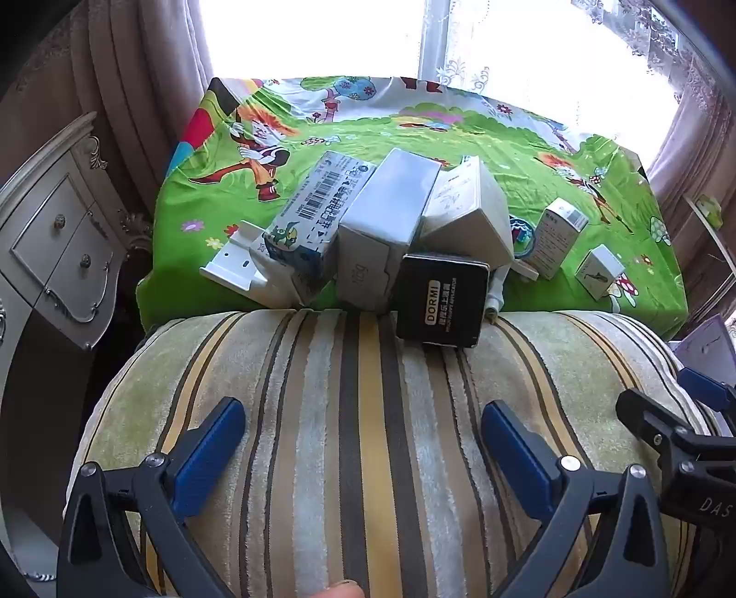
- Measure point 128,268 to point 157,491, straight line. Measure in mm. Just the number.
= 739
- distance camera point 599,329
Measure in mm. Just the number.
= 139
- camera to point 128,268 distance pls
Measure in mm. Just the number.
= 526
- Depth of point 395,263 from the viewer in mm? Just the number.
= 130
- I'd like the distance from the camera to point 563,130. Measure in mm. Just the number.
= 505
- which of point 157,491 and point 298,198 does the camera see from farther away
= point 298,198
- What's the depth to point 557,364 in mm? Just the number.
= 116
